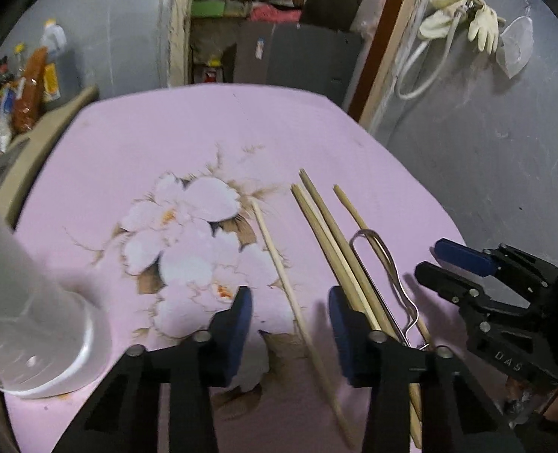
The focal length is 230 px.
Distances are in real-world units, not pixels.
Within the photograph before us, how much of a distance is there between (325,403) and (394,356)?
0.07 m

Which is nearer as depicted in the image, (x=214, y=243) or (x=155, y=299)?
(x=155, y=299)

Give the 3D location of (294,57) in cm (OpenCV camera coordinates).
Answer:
(6.2, -75.2, 82.3)

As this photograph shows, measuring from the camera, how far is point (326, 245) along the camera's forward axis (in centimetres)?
16.7

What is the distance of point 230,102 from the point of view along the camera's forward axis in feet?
0.95

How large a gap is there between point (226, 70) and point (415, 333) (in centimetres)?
167.9

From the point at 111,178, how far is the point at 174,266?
12.6 cm

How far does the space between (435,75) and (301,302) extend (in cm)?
87.1

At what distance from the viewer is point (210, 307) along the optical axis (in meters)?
0.12

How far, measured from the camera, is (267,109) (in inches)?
11.54

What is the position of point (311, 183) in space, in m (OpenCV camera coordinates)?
(0.030, -0.039, 0.207)

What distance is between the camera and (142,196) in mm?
169

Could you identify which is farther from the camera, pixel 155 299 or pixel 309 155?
pixel 309 155

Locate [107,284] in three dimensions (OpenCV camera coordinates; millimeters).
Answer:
(-116, 38, 120)

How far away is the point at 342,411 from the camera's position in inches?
3.81

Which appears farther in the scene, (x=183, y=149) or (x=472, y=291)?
(x=183, y=149)

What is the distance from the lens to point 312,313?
5.34 inches

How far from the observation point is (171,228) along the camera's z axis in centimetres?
15.4

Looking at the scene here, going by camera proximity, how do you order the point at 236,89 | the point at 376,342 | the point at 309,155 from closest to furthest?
1. the point at 376,342
2. the point at 309,155
3. the point at 236,89

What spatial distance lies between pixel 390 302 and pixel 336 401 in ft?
0.26

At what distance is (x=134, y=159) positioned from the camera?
7.71 inches

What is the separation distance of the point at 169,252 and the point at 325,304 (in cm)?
10.8

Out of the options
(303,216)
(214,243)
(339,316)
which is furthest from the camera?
(303,216)
